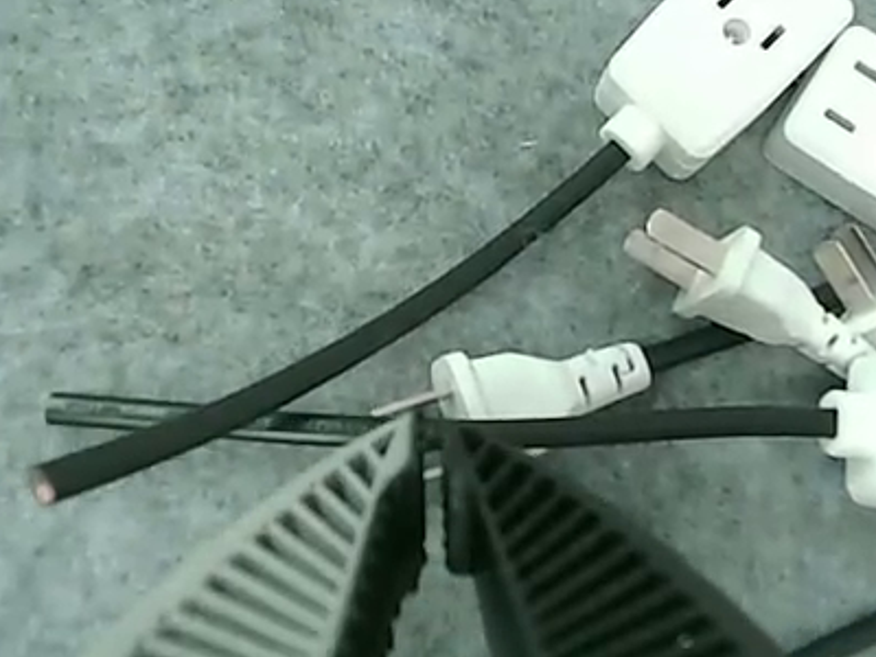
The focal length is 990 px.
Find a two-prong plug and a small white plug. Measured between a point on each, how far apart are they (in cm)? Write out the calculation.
Two-prong plug: pixel (736, 277), depth ≈ 18.0 cm
Small white plug: pixel (524, 386), depth ≈ 17.4 cm
Gap in the image plane ≈ 4.3 cm
Depth gap = 18.0 − 17.4 = 0.6 cm
Distance = √(gap in the image plane² + depth gap²) = √(4.3² + 0.6²) = 4.3 cm
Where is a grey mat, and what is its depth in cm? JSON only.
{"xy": [121, 18], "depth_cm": 18.7}
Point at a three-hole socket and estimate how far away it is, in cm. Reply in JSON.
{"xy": [734, 33], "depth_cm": 20.2}
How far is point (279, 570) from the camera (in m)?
0.09
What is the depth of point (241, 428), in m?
0.17
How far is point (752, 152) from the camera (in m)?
0.22
